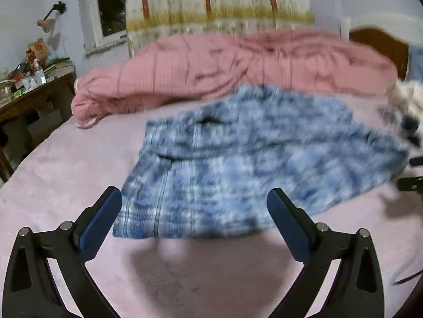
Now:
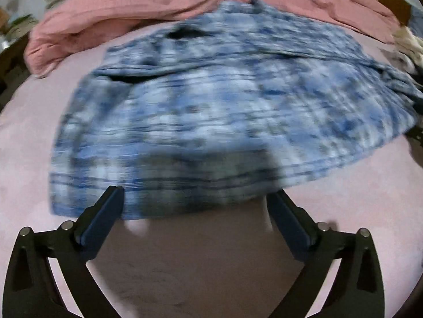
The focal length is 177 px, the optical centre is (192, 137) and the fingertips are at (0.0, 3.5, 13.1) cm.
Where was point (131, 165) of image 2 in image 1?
[172, 211]
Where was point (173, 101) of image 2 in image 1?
[199, 177]
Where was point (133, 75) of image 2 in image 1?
[174, 155]
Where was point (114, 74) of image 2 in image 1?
[162, 155]
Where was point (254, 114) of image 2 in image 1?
[248, 187]
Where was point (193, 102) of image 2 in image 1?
[211, 178]
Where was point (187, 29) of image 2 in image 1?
[211, 118]
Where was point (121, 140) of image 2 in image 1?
[166, 197]
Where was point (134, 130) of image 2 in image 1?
[175, 192]
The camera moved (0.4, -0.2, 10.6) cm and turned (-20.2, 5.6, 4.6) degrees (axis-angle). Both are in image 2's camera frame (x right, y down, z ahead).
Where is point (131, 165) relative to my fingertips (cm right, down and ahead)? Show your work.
In image 1: (172, 211)
Lens distortion: too large to triangulate
Depth by eye ≈ 12.3 cm
Right of the camera ≈ -4.5 cm
Down from the camera ≈ 2.1 cm
Offset = (right, down, depth) − fingertips = (-4.5, 2.1, 12.3) − (0.0, 3.5, 13.1) = (-4.5, -1.4, -0.8) cm
If I closed now, would that point be between the fingertips? maybe
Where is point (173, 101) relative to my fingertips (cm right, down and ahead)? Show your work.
In image 1: (199, 177)
Lens distortion: small
Without the rotation = (199, 177) rotated by (20.2, -5.6, -4.6) degrees = (182, 114)
Shift in y = 114 − 101 = 13 px
Pixels from centre = 114 − 137 = -23 px
Depth = (focal length × move down − pixels from centre × move ahead) / shift = (177 × (-0.2) − (-23) × 10.6) / 13 = (-35.4 − (-243.8)) / 13 = 208.4 / 13 = 16.0 cm
Right of the camera = (x − centre x) × depth / focal length = (173 − 192) × 16.0 / 177 = -1.7 cm
Down from the camera = (y − centre y) × depth / focal length = (101 − 137) × 16.0 / 177 = -3.3 cm
Offset = (right, down, depth) − fingertips = (-1.7, -3.3, 16.0) − (0.0, 3.5, 13.1) = (-1.7, -6.8, 2.9) cm
If I closed now, would that point be between the fingertips? no
